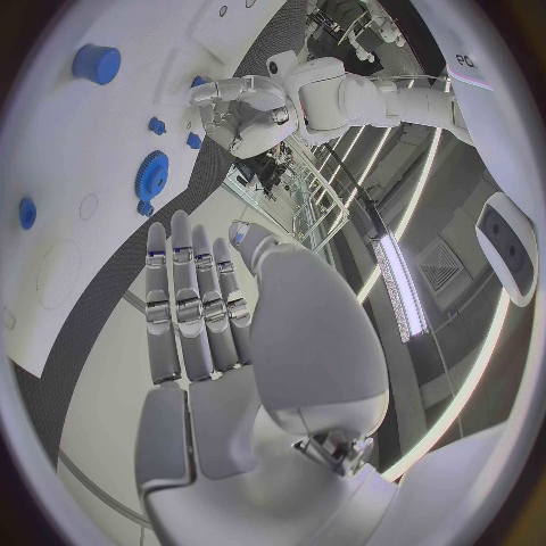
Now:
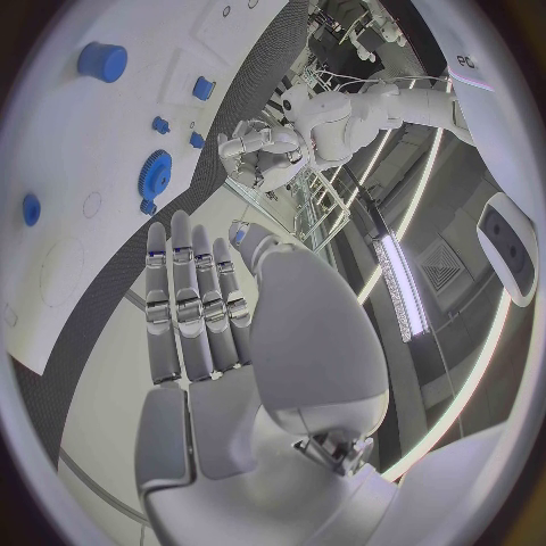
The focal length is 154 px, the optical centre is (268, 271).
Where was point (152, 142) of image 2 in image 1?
[149, 143]
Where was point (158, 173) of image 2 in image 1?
[155, 174]
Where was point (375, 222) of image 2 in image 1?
[374, 222]
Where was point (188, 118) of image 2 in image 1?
[184, 119]
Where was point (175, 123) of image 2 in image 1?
[172, 124]
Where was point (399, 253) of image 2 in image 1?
[398, 253]
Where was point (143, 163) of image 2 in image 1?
[140, 164]
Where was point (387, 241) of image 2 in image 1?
[386, 241]
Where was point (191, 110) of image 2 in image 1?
[188, 111]
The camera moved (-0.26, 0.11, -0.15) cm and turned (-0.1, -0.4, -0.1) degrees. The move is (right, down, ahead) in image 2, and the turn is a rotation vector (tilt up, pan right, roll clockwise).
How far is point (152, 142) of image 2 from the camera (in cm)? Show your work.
Match in image 1: (149, 143)
Lens distortion: too large to triangulate
Estimated depth ≈ 13.4 cm
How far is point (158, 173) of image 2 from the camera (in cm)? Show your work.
Match in image 1: (155, 174)
Lens distortion: too large to triangulate
Estimated depth ≈ 16.0 cm
